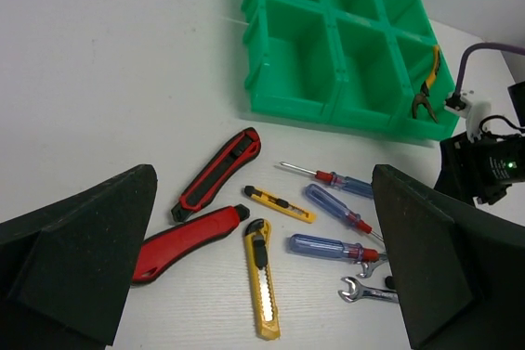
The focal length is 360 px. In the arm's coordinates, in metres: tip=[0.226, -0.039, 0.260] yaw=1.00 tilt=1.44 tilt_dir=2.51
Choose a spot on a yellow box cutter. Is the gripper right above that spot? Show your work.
Yellow box cutter: pixel (261, 196)
Spot straight below the gripper: (166, 276)
Error right in the image ≈ 0.101 m
Error up in the image ≈ 0.100 m
Image right, in the arm's axes = (cos(yaw), sin(yaw)) = (cos(1.00), sin(1.00)) = (0.540, 0.841)
Image up, in the arm's axes = (-sin(yaw), cos(yaw)) = (-0.841, 0.540)
Move = error right × image right + error up × image up = 0.101 × (0.540, 0.841) + 0.100 × (-0.841, 0.540) = (-0.030, 0.139) m
Target = tip + move = (0.226, -0.039) + (-0.030, 0.139) = (0.196, 0.100) m
Length of the move = √((-0.030)² + 0.139²) = 0.142 m
Lined up (within 0.02 m)? 0.142 ≥ 0.02, so no
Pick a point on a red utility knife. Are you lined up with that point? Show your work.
Red utility knife: pixel (242, 148)
Spot straight below the gripper: (166, 276)
Error right in the image ≈ 0.070 m
Error up in the image ≈ 0.156 m
Image right, in the arm's axes = (cos(yaw), sin(yaw)) = (cos(1.00), sin(1.00)) = (0.540, 0.841)
Image up, in the arm's axes = (-sin(yaw), cos(yaw)) = (-0.841, 0.540)
Move = error right × image right + error up × image up = 0.070 × (0.540, 0.841) + 0.156 × (-0.841, 0.540) = (-0.093, 0.143) m
Target = tip + move = (0.226, -0.039) + (-0.093, 0.143) = (0.133, 0.104) m
Length of the move = √((-0.093)² + 0.143²) = 0.171 m
Lined up (within 0.02 m)? 0.171 ≥ 0.02, so no
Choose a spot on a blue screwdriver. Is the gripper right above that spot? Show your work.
Blue screwdriver: pixel (350, 185)
Spot straight below the gripper: (166, 276)
Error right in the image ≈ 0.232 m
Error up in the image ≈ 0.133 m
Image right, in the arm's axes = (cos(yaw), sin(yaw)) = (cos(1.00), sin(1.00)) = (0.540, 0.841)
Image up, in the arm's axes = (-sin(yaw), cos(yaw)) = (-0.841, 0.540)
Move = error right × image right + error up × image up = 0.232 × (0.540, 0.841) + 0.133 × (-0.841, 0.540) = (0.013, 0.267) m
Target = tip + move = (0.226, -0.039) + (0.013, 0.267) = (0.239, 0.228) m
Length of the move = √(0.013² + 0.267²) = 0.267 m
Lined up (within 0.02 m)? 0.267 ≥ 0.02, so no
